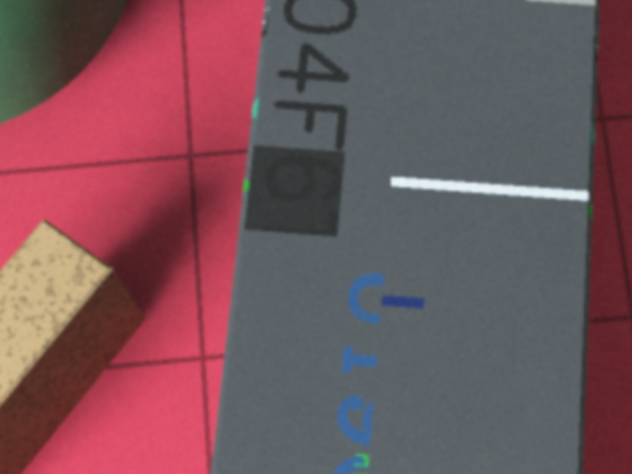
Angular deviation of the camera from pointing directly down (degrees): 18 degrees
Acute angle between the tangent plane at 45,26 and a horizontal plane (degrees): 80 degrees
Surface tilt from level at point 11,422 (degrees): 90 degrees
